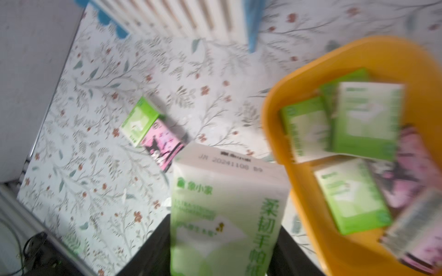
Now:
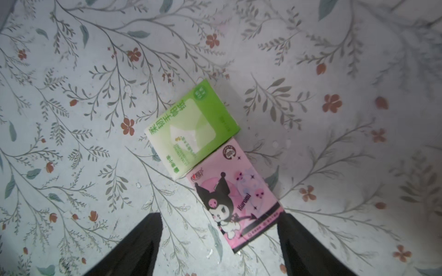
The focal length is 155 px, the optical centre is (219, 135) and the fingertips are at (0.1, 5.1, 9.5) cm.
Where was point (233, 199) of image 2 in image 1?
[159, 146]
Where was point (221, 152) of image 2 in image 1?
[152, 126]
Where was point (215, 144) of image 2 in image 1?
[149, 124]
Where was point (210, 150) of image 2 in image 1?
[148, 127]
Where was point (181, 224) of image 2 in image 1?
[147, 175]
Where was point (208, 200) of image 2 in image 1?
[149, 151]
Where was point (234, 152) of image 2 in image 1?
[158, 125]
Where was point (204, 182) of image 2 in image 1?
[147, 142]
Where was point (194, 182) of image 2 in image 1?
[143, 145]
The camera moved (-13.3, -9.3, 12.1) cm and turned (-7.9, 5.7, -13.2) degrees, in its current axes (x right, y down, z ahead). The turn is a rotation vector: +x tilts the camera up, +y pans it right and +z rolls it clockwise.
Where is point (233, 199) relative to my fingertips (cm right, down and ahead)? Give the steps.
Same point in image 1: (159, 146)
Lens distortion: small
Corrected for the turn = (159, 146) rotated by (7.9, -5.7, 13.2) degrees = (142, 108)
Disparity in x = 142 - 233 = -91 px
Pixels from centre = 142 - 219 = -77 px
Depth = (focal length * move right - pixels from centre * move ahead) / disparity = (155 * (-13.3) - (-77) * 12.1) / (-91) = (-2061.5 - (-931.7)) / (-91) = -1129.8 / (-91) = 12.4 cm
Right of the camera ~ 1.1 cm
Down from the camera ~ 4.8 cm
Offset = (right, down, depth) - fingertips = (1.1, 4.8, 12.4) - (0.1, 5.1, 9.5) = (1.0, -0.3, 2.9) cm
If I closed now, would that point be between the fingertips? no
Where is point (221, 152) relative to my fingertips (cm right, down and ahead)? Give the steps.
Same point in image 1: (152, 126)
Lens distortion: small
Corrected for the turn = (152, 126) rotated by (7.9, -5.7, 13.2) degrees = (138, 85)
Disparity in x = 138 - 221 = -83 px
Pixels from centre = 138 - 219 = -81 px
Depth = (focal length * move right - pixels from centre * move ahead) / disparity = (155 * (-13.3) - (-81) * 12.1) / (-83) = (-2061.5 - (-980.1)) / (-83) = -1081.4 / (-83) = 13.0 cm
Right of the camera = (x - centre x) * depth / focal length = (221 - 219) * 13.0 / 155 = 0.2 cm
Down from the camera = (y - centre y) * depth / focal length = (152 - 135) * 13.0 / 155 = 1.4 cm
Offset = (right, down, depth) - fingertips = (0.2, 1.4, 13.0) - (0.1, 5.1, 9.5) = (0.1, -3.7, 3.5) cm
If I closed now, would that point be between the fingertips? no
